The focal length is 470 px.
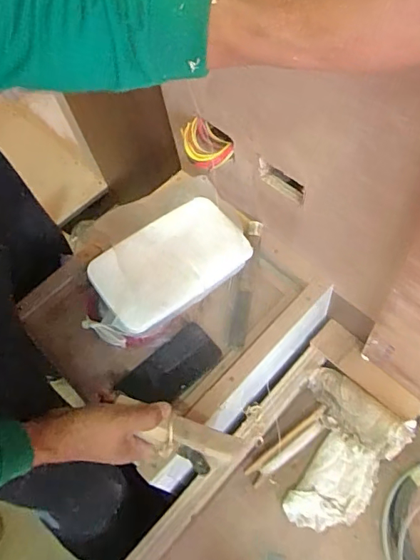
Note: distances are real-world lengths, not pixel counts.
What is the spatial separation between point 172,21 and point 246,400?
637 millimetres

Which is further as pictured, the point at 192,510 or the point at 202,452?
the point at 192,510

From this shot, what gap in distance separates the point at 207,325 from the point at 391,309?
27.3 centimetres

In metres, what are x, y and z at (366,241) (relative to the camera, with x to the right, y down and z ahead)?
(0.193, -0.048, 0.572)

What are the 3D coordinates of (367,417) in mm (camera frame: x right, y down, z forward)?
(246, 212, 749)

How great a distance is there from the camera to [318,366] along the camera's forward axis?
32.12 inches

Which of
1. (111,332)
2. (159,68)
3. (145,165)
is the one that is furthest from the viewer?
(145,165)

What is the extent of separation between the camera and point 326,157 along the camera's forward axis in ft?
1.71

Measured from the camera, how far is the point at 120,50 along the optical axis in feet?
0.98

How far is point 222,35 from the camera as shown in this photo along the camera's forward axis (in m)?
0.28

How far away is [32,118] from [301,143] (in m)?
1.31

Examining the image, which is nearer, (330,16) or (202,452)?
(330,16)

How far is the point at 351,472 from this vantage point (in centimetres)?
76.4

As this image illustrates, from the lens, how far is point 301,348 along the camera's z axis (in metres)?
0.83

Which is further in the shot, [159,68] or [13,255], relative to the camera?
[13,255]

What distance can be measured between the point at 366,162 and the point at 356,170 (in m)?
0.02

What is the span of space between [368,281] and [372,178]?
0.19m

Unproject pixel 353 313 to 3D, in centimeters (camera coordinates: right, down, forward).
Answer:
(24.8, 5.7, 81.4)

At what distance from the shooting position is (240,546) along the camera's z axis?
0.76m

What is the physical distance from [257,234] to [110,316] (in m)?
0.27

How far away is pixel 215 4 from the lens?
0.905ft

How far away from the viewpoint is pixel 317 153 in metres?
0.53

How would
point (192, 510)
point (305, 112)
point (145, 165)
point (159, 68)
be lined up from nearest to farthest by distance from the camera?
1. point (159, 68)
2. point (305, 112)
3. point (192, 510)
4. point (145, 165)
